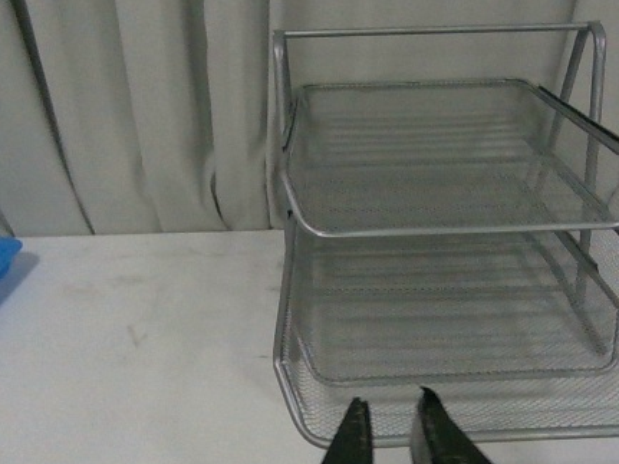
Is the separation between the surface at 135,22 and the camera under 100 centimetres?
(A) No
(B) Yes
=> B
